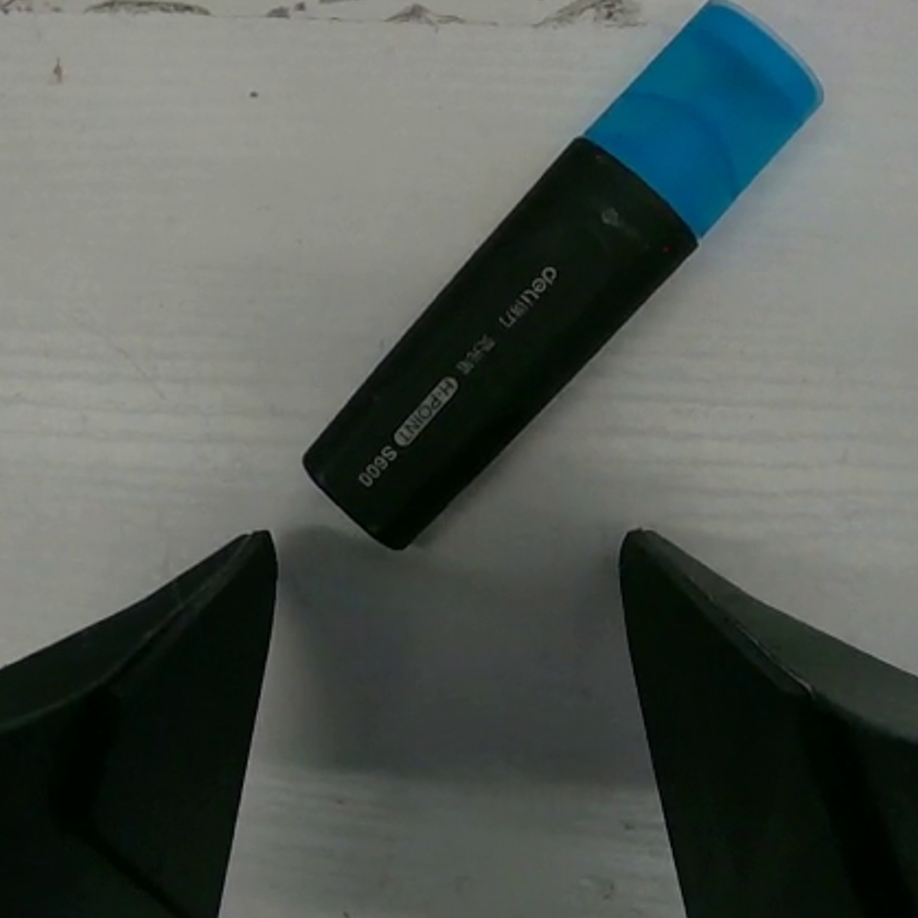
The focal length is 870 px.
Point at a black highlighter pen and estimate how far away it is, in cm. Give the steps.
Pixel: (634, 193)
Edges: (338, 505), (780, 42)
Size in pixels = sqrt((780 - 338)^2 + (505 - 42)^2) = 640 px
True size ≈ 10.6 cm
Depth = focal length * true size / size in pixels = 870 * 10.6 / 640 = 14.4 cm
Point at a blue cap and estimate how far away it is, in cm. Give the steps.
Pixel: (710, 110)
Edges: (654, 62), (765, 161)
Size in pixels = sqrt((765 - 654)^2 + (161 - 62)^2) = 149 px
True size ≈ 2.5 cm
Depth = focal length * true size / size in pixels = 870 * 2.5 / 149 = 14.6 cm
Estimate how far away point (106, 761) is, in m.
0.077
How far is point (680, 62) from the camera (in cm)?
14.2
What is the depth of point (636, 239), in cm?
13.8
